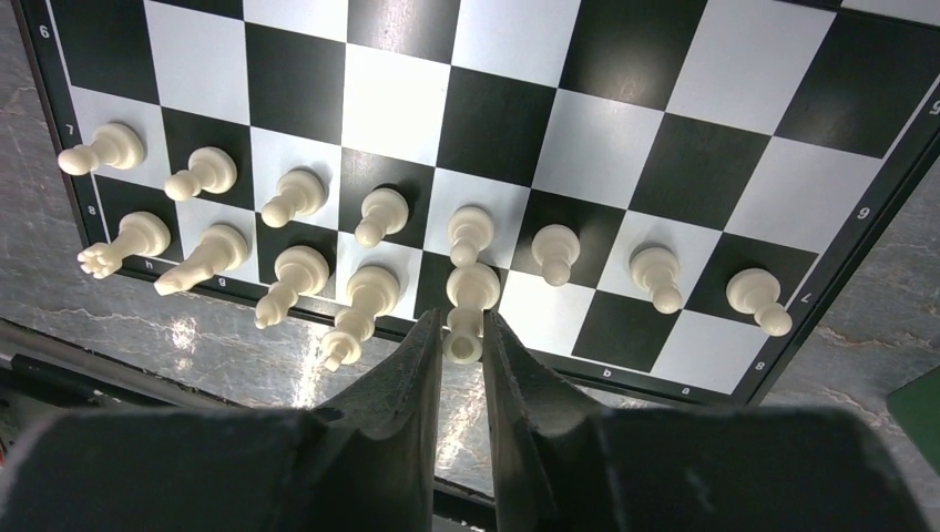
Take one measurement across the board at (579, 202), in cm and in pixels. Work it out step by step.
True size: about 28.6 cm
Opposite edges: (73, 202), (902, 202)
Size in pixels = 902 - 73 = 829 px
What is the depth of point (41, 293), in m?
0.23
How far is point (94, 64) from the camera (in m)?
0.15
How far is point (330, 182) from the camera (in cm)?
16.2
